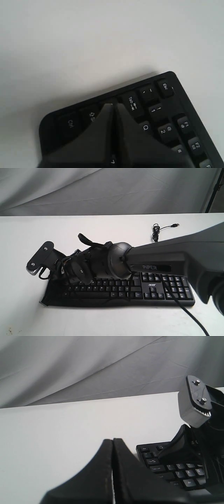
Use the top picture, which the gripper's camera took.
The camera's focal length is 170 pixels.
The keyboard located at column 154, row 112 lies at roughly 0.158 meters from the camera.
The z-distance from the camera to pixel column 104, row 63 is 0.190 meters.
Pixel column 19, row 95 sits 0.162 meters from the camera.
